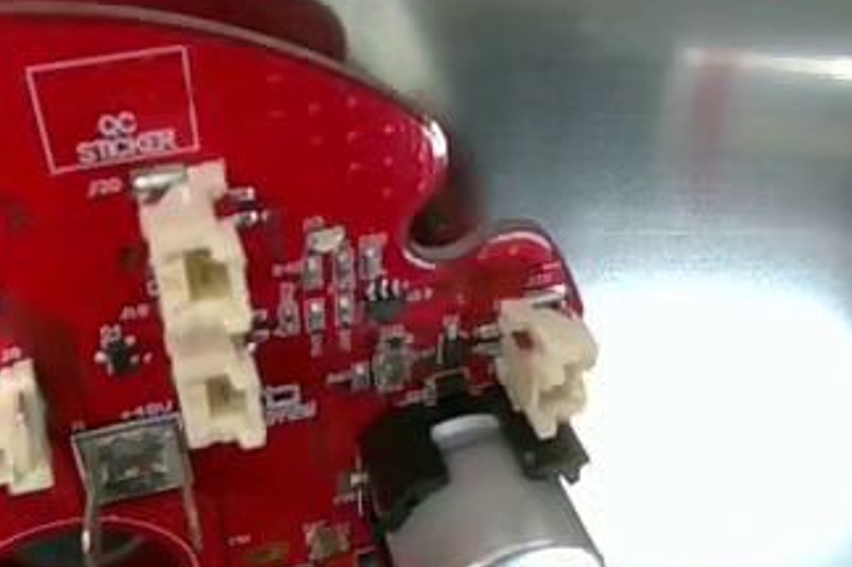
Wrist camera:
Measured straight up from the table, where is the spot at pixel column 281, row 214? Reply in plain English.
Measured up from the table, the spot at pixel column 281, row 214 is at 1.7 cm.
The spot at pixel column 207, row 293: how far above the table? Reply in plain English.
Relative to the table, the height of the spot at pixel column 207, row 293 is 2.1 cm.
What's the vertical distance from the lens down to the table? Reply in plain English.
The lens's height over the table is 8.0 cm.
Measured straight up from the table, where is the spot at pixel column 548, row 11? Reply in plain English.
The spot at pixel column 548, row 11 is 0.0 cm above the table.
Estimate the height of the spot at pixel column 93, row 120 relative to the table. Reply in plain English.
Measured up from the table, the spot at pixel column 93, row 120 is at 1.8 cm.
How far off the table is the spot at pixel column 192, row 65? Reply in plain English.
The spot at pixel column 192, row 65 is 1.9 cm above the table.
